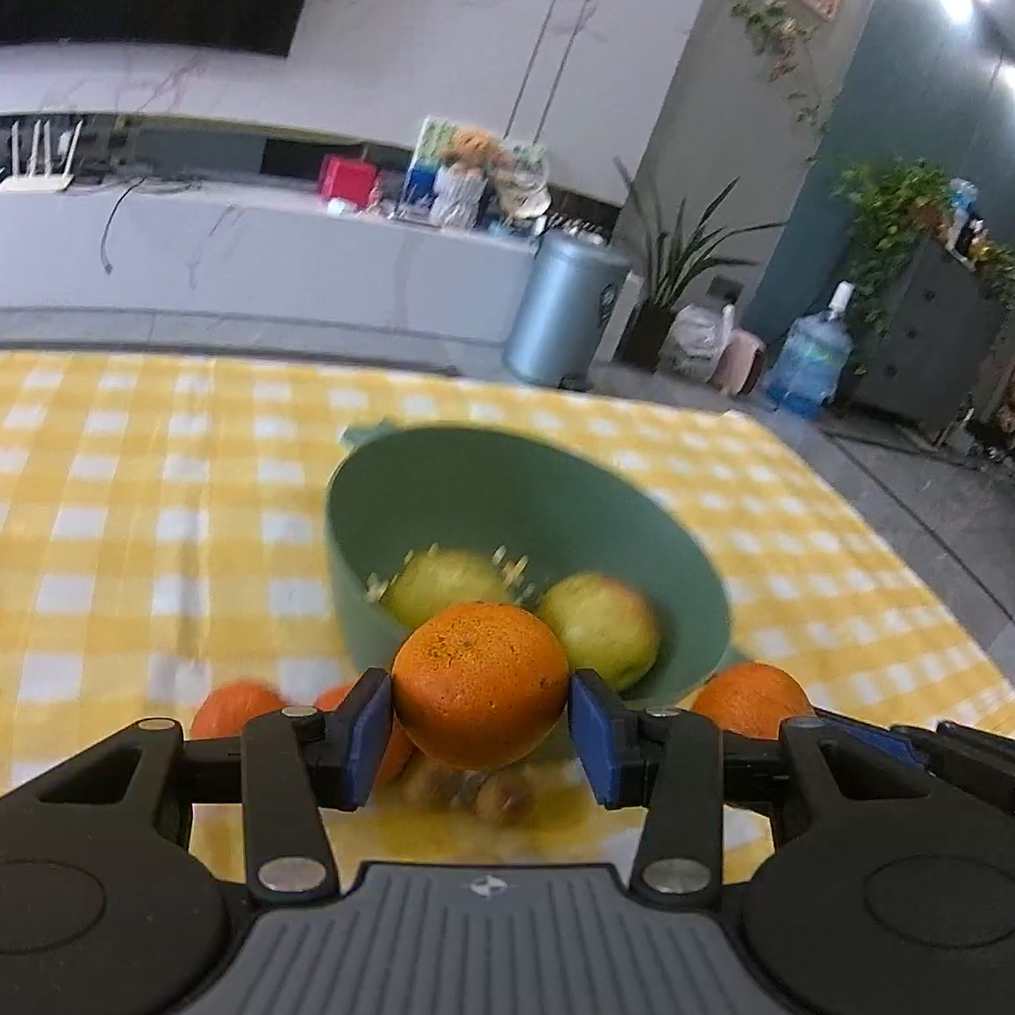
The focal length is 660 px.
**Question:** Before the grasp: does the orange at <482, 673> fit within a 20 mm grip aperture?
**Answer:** Nope

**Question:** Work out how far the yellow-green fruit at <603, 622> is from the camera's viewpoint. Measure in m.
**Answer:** 0.306 m

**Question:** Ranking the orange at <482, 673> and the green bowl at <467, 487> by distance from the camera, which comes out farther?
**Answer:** The green bowl

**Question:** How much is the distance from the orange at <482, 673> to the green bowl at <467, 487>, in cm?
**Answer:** 23.8 cm

